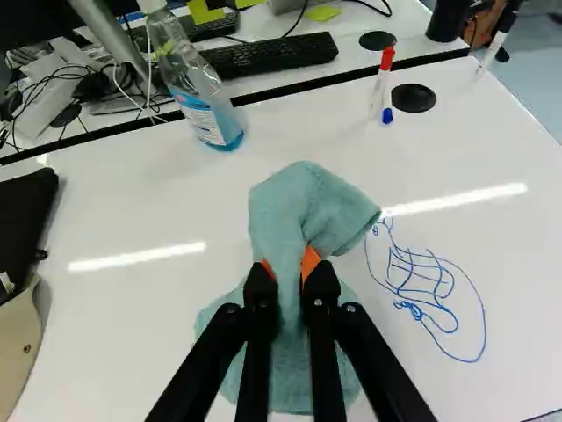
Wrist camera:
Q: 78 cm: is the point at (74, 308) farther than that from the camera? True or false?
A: false
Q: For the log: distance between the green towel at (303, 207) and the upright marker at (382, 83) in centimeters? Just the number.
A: 33.5
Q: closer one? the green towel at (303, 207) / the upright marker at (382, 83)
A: green towel
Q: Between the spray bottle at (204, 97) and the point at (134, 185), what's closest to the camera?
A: spray bottle at (204, 97)
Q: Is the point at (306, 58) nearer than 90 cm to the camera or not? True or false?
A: true
